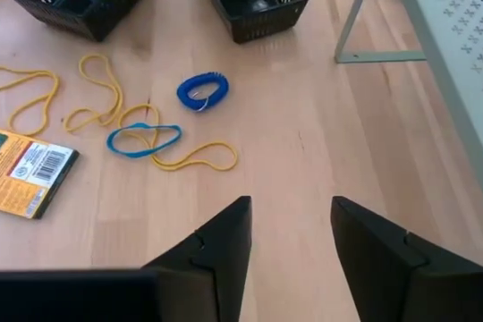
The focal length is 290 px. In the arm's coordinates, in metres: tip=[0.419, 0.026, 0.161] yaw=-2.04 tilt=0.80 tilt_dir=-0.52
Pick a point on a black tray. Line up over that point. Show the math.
Black tray: at (261, 18)
Going straight down, the gripper lands at: (269, 261)
Gap right in the picture ≈ -0.014 m
Gap up in the picture ≈ 0.268 m
Picture right, in the arm's axes = (cos(yaw), sin(yaw)) = (cos(-2.04), sin(-2.04)) = (-0.452, -0.892)
Picture up, in the arm's axes = (-sin(yaw), cos(yaw)) = (0.892, -0.452)
Move = gap right × picture right + gap up × picture up = -0.014 × (-0.452, -0.892) + 0.268 × (0.892, -0.452) = (0.245, -0.109) m
Target = tip + move = (0.419, 0.026) + (0.245, -0.109) = (0.664, -0.083) m
Distance to move = √(0.245² + (-0.109)²) = 0.268 m
Already lined up (within 0.02 m)? 0.268 ≥ 0.02, so no
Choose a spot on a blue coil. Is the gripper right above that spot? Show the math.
Blue coil: at (202, 91)
Going straight down, the gripper lands at: (269, 261)
Gap right in the picture ≈ -0.079 m
Gap up in the picture ≈ 0.185 m
Picture right, in the arm's axes = (cos(yaw), sin(yaw)) = (cos(-2.04), sin(-2.04)) = (-0.452, -0.892)
Picture up, in the arm's axes = (-sin(yaw), cos(yaw)) = (0.892, -0.452)
Move = gap right × picture right + gap up × picture up = -0.079 × (-0.452, -0.892) + 0.185 × (0.892, -0.452) = (0.201, -0.013) m
Target = tip + move = (0.419, 0.026) + (0.201, -0.013) = (0.620, 0.013) m
Distance to move = √(0.201² + (-0.013)²) = 0.201 m
Lined up (within 0.02 m)? 0.201 ≥ 0.02, so no
